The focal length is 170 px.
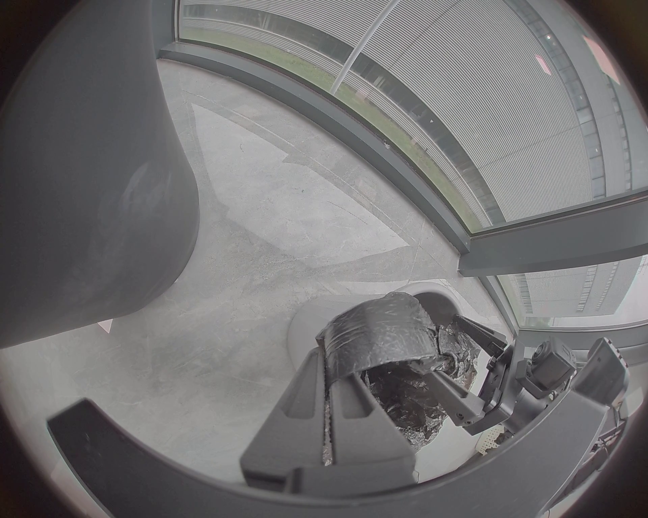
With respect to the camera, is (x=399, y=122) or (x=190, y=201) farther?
(x=399, y=122)

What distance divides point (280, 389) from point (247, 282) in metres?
0.228

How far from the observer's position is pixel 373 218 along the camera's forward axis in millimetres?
424

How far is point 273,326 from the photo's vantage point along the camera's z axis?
0.313 meters

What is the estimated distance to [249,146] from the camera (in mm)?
318

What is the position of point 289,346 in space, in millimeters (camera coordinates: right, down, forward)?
(-66, 166, 313)

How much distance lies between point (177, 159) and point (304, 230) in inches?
9.91

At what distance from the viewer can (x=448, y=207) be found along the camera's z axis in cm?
50.4

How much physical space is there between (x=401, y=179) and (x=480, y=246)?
16.69 inches

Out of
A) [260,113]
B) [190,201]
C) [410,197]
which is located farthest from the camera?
[410,197]

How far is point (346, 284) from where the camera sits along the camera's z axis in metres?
0.382

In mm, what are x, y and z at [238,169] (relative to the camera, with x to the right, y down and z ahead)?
(-173, -185, 309)

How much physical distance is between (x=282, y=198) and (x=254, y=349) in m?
0.302

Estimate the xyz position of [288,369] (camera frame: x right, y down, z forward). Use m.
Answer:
(-0.071, 0.220, 0.313)

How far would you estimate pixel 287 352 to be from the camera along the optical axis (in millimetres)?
317

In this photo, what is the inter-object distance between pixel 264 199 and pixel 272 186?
0.034 metres

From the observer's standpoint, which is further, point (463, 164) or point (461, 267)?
point (461, 267)

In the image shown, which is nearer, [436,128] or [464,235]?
[436,128]

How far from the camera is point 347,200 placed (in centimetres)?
39.9

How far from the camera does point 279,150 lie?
343 mm

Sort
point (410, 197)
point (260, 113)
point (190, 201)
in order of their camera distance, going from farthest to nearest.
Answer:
point (410, 197)
point (260, 113)
point (190, 201)

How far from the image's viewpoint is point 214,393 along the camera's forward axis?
251mm

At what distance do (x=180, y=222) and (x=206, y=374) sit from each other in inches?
10.74
